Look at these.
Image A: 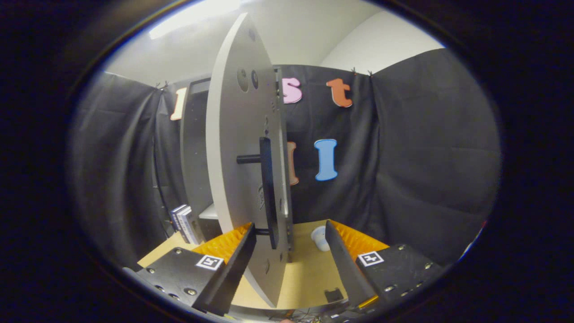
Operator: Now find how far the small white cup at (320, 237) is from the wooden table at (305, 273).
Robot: ~0.253 m
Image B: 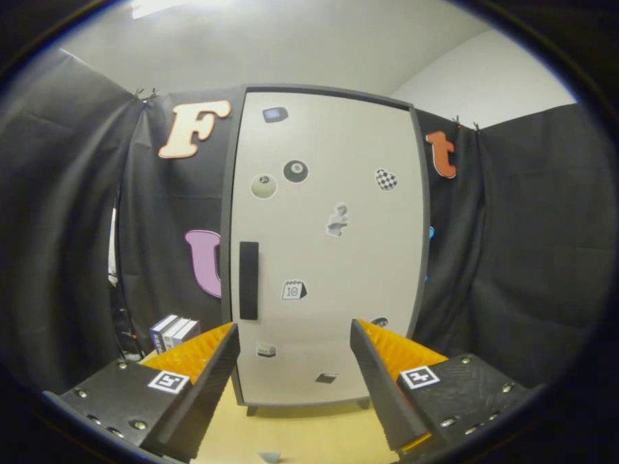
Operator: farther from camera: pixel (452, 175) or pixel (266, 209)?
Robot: The more distant is pixel (452, 175).
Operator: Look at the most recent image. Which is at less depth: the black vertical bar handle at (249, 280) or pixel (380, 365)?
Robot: I'd say pixel (380, 365).
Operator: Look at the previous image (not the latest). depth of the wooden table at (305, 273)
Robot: Estimated at 0.491 m.
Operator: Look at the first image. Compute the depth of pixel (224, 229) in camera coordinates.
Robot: It's roughly 0.127 m from the lens.
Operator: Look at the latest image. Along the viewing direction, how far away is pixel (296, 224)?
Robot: Estimated at 0.362 m.
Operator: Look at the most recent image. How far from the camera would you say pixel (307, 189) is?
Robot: Roughly 0.363 m.
